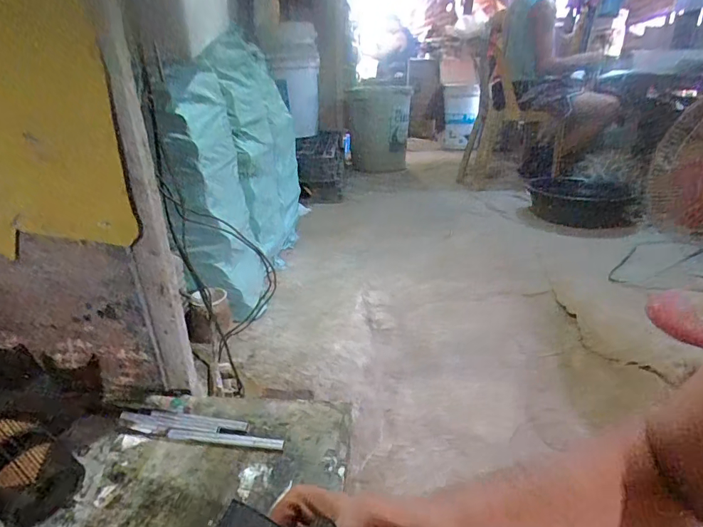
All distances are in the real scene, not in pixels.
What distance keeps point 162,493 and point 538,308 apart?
3.821ft

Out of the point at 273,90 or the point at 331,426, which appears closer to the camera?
the point at 331,426

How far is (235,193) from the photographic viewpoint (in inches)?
49.52

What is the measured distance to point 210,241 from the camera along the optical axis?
1148 mm

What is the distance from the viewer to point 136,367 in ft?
2.18

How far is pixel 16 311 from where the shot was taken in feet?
2.09

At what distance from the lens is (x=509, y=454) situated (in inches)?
43.03

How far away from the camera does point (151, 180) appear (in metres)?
0.58

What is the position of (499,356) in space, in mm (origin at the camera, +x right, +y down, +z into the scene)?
(431, 271, 1294)

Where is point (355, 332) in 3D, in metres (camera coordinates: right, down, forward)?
(0.011, 0.201, 1.300)

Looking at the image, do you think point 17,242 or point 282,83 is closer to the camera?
point 17,242

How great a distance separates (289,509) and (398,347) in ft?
3.39

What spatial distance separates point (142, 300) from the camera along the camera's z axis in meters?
0.62

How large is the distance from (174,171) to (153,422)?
0.56 m

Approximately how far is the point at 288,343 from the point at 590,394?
0.80m

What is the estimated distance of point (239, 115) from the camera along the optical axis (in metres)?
1.25

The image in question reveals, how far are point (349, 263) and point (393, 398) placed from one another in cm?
60.5

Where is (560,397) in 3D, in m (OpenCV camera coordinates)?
(0.552, 0.355, 1.173)

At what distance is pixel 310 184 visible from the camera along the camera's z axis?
7.080 feet

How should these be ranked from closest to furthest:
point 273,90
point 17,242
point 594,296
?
point 17,242
point 594,296
point 273,90

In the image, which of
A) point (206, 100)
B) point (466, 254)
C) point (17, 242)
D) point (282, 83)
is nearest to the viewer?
point (17, 242)

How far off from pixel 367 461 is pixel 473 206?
4.426ft

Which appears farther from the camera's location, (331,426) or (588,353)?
(588,353)
